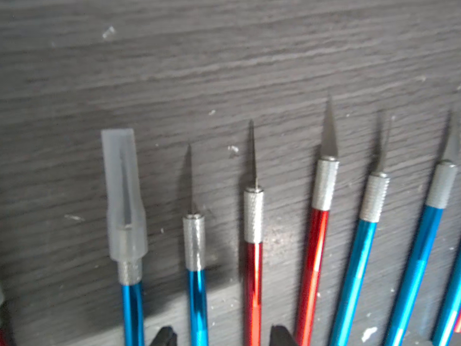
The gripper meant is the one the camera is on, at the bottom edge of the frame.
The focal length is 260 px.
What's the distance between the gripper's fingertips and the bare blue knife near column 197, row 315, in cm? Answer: 1.3 cm
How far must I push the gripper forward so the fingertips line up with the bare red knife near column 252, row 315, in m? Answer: 0.016 m
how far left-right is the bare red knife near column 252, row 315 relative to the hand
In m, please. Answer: 0.015 m right
